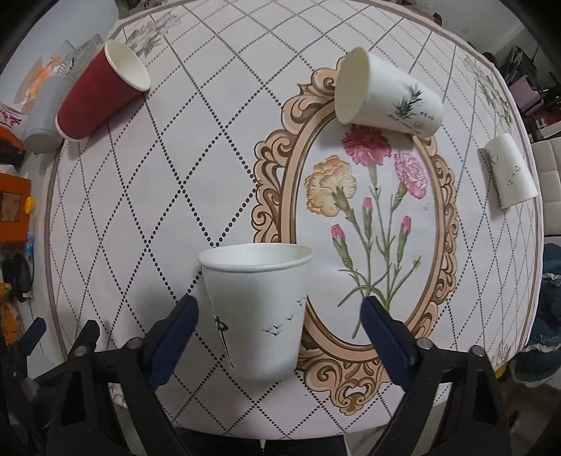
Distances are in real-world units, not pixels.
The spot at pixel column 319, row 406 lies at a distance from the spot at pixel column 449, row 307 of about 180 mm.
In this image, the depth of the spot at pixel column 329, row 243 is roughly 178 mm.
Of the spot at pixel column 389, row 328 and the spot at pixel column 449, row 307, the shallower in depth is the spot at pixel column 389, row 328.
The depth of the spot at pixel column 319, row 406 is 176 mm.
